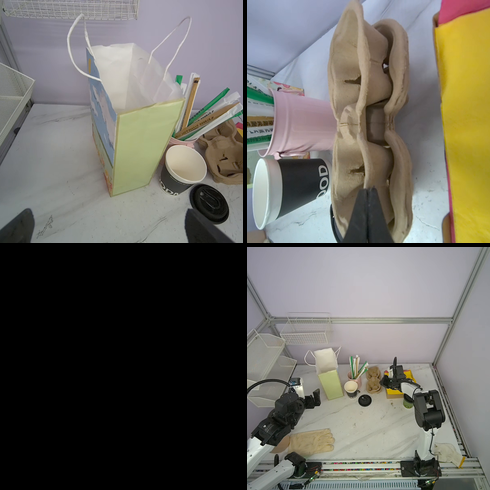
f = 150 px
> My fingers vs the bag near (144, 148): how far apart, left to right? (in cm) Number only. Use signs: + is right.
+6.4
> remaining end effector advance to the bag near (144, 148)? (in cm) Number only.
16.9
